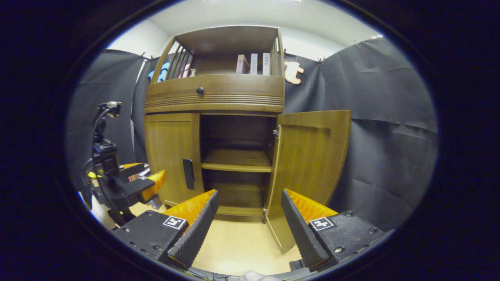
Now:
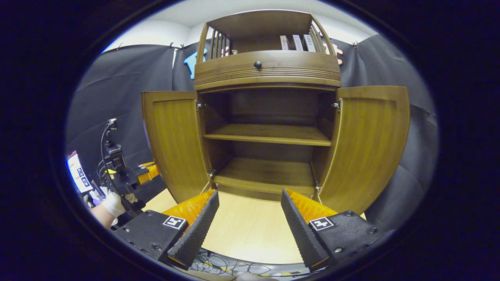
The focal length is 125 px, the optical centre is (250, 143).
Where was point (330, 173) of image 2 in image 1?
[273, 197]
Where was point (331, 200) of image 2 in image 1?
[276, 220]
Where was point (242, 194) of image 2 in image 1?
hidden
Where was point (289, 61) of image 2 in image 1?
[233, 86]
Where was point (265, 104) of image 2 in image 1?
[214, 126]
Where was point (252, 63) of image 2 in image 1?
[196, 88]
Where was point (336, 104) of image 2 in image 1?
[275, 130]
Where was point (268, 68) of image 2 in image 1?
[210, 95]
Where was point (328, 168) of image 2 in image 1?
[271, 192]
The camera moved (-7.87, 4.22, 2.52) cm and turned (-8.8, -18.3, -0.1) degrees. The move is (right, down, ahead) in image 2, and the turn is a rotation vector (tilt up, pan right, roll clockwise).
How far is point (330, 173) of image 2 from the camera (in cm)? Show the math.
Match in image 1: (273, 197)
Lens distortion: too large to triangulate
Depth ≈ 39.9 cm
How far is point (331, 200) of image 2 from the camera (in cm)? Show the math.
Match in image 1: (276, 220)
Lens distortion: too large to triangulate
Depth ≈ 35.0 cm
